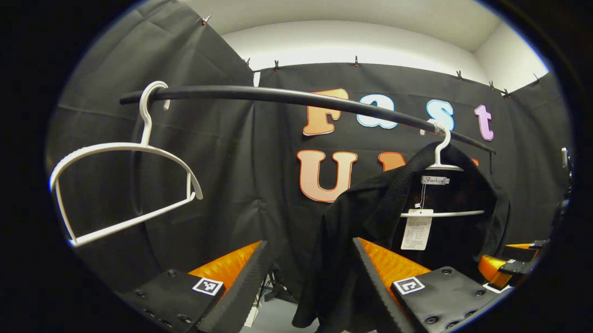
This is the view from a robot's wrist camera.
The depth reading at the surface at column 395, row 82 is 925 mm.
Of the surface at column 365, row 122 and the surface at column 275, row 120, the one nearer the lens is the surface at column 365, row 122.
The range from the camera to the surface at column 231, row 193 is 951 mm.
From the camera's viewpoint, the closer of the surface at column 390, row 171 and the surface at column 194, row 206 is the surface at column 390, row 171.
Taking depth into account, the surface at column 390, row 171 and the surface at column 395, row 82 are 1034 mm apart.
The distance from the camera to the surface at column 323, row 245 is 340 mm.
